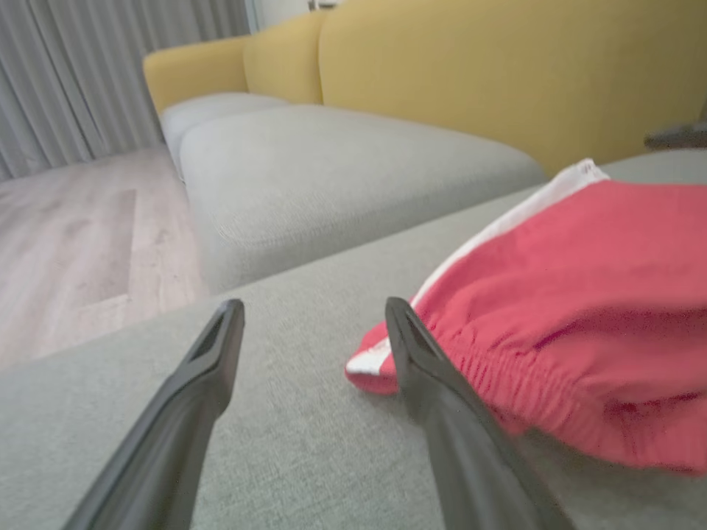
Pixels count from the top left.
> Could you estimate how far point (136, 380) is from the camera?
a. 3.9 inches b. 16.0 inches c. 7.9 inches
c
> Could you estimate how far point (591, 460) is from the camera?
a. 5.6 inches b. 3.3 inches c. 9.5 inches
a
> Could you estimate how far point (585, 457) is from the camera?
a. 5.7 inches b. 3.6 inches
a
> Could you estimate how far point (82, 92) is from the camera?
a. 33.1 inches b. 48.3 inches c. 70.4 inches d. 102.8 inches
d
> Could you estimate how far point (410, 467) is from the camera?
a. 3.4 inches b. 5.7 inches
b
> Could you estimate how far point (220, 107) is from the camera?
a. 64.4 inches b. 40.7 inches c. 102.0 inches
a
